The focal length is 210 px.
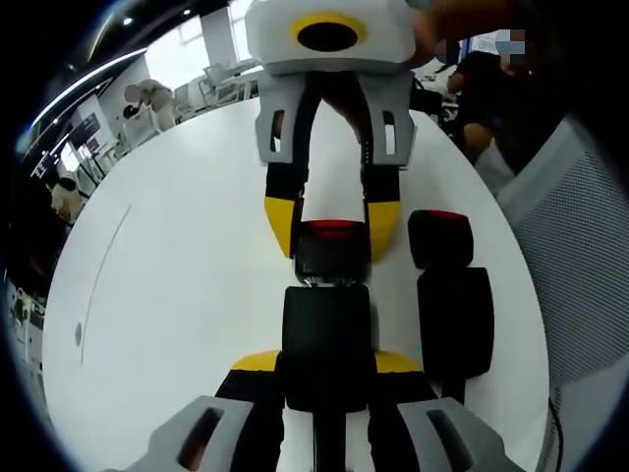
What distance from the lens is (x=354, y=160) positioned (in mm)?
238

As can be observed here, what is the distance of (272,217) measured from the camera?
0.144m

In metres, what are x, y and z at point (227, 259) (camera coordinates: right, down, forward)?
(-0.087, 0.009, 0.175)

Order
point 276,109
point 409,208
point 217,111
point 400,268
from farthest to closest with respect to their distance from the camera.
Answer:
point 217,111 → point 409,208 → point 400,268 → point 276,109

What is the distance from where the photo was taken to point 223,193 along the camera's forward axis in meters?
0.225

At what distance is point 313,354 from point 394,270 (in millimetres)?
94

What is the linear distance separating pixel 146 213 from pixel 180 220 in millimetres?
96

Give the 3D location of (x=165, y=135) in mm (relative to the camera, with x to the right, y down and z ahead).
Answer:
(-505, -367, 448)

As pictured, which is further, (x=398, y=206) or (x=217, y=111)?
(x=217, y=111)

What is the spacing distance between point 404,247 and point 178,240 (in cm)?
23.3

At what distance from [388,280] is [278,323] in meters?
0.090

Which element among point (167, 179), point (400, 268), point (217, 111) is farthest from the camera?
point (217, 111)

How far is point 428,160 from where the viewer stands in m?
0.236

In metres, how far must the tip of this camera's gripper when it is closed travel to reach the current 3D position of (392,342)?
0.048

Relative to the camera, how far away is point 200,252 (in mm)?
181

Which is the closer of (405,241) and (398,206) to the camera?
(398,206)

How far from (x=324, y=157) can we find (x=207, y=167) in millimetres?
179

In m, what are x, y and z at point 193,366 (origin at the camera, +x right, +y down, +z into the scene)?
(-0.105, 0.094, 0.125)

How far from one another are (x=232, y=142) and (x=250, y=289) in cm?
28.0

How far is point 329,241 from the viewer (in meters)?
0.147

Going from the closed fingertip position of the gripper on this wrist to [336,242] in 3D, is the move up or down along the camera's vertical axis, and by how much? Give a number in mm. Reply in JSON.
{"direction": "up", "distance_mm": 64}

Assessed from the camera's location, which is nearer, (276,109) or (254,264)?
(276,109)

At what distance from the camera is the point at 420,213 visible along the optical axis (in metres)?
0.150

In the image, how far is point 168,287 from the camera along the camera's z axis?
0.163 metres

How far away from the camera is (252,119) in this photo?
36.0 centimetres

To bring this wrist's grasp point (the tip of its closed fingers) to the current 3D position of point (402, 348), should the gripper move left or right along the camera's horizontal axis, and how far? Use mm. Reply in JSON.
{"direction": "right", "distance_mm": 52}

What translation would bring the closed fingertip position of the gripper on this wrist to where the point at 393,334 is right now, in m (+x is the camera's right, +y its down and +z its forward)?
(0.047, 0.002, 0.018)
